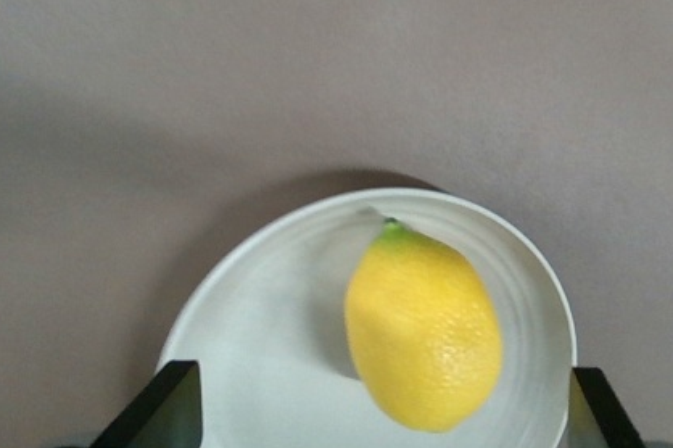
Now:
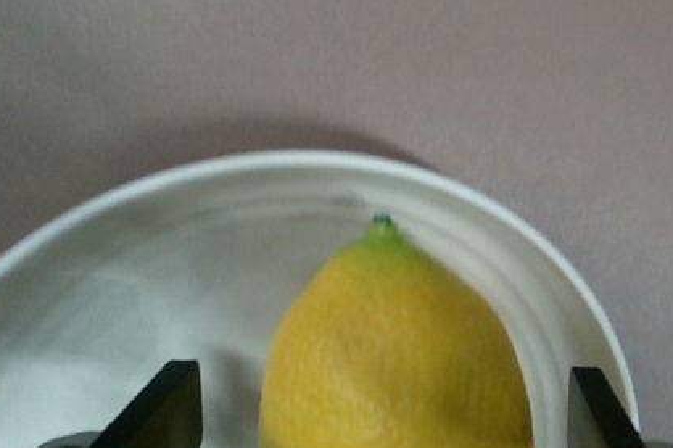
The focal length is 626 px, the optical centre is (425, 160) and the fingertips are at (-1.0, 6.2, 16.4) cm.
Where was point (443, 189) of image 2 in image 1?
[425, 196]
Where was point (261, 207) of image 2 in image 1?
[318, 227]
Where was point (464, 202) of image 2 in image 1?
[435, 199]
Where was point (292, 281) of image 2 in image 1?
[345, 262]
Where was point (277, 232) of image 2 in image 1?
[330, 238]
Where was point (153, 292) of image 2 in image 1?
[272, 285]
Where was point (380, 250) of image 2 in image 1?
[393, 238]
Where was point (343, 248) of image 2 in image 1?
[372, 241]
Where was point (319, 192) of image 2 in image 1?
[349, 211]
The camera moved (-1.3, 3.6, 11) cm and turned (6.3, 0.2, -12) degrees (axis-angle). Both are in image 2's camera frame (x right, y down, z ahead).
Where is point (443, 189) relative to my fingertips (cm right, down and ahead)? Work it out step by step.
Match in image 1: (425, 196)
Lens distortion: small
With the camera's turn undone = (425, 196) rotated by (-6.3, -0.2, 12) degrees = (408, 264)
Parallax in y = 264 − 189 = 75 px
Pixels from centre = 264 − 160 = 104 px
Depth = (focal length × move down − pixels from centre × move ahead) ÷ parallax = (626 × 3.6 − 104 × 11) ÷ 75 = (2253.6 − 1144) ÷ 75 = 1109.6 ÷ 75 = 14.8 cm
Right of the camera = (x − centre x) × depth ÷ focal length = (443 − 425) × 14.8 ÷ 626 = 0.4 cm
Down from the camera = (y − centre y) × depth ÷ focal length = (189 − 160) × 14.8 ÷ 626 = 0.7 cm
Offset = (right, down, depth) − fingertips = (0.4, 0.7, 14.8) − (-1.0, 6.2, 16.4) = (1.4, -5.5, -1.6) cm
Between the fingers? no
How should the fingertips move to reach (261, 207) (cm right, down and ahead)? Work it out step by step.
Match in image 1: (318, 227)
Lens distortion: small
With the camera's turn undone = (318, 227) rotated by (-6.3, -0.2, 12) degrees = (295, 273)
Parallax in y = 273 − 207 = 66 px
Pixels from centre = 273 − 160 = 113 px
Depth = (focal length × move down − pixels from centre × move ahead) ÷ parallax = (626 × 3.6 − 113 × 11) ÷ 66 = (2253.6 − 1243) ÷ 66 = 1010.6 ÷ 66 = 15.3 cm
Right of the camera = (x − centre x) × depth ÷ focal length = (261 − 425) × 15.3 ÷ 626 = -4.0 cm
Down from the camera = (y − centre y) × depth ÷ focal length = (207 − 160) × 15.3 ÷ 626 = 1.1 cm
Offset = (right, down, depth) − fingertips = (-4.0, 1.1, 15.3) − (-1.0, 6.2, 16.4) = (-3.0, -5.1, -1.1) cm
Between the fingers? no
